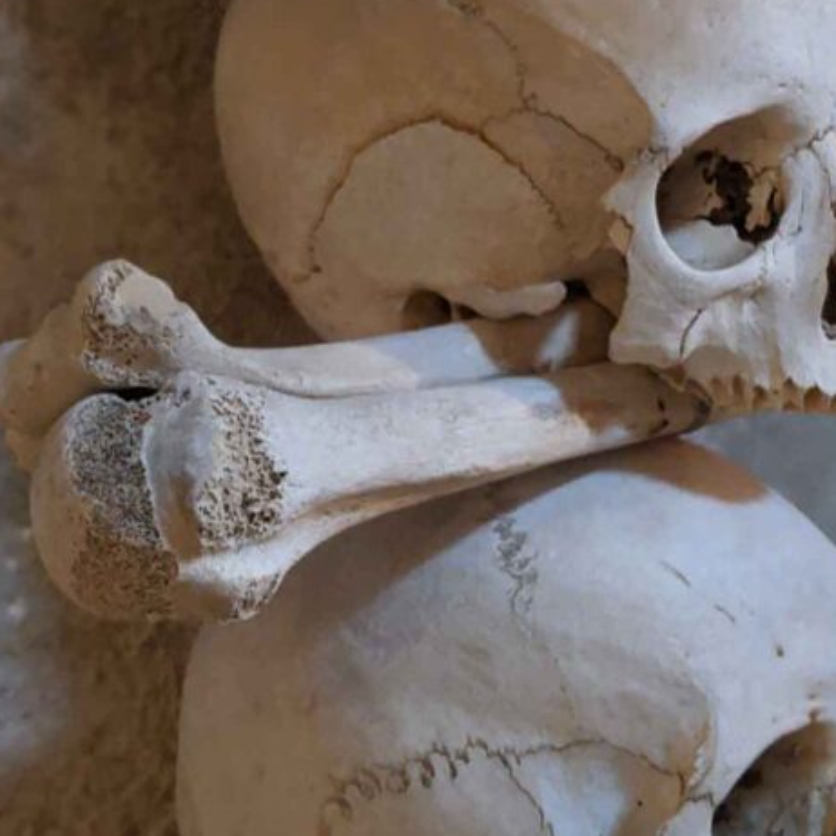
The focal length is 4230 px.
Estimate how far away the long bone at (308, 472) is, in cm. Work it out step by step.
Edge pixels: (46, 435), (699, 422)
Real span: about 13.8 cm
Apparent span = sqrt((699 - 46)^2 + (435 - 422)^2) = 653 px
Distance from the camera = focal length * real span / apparent span = 4230 * 13.8 / 653 = 89.4 cm
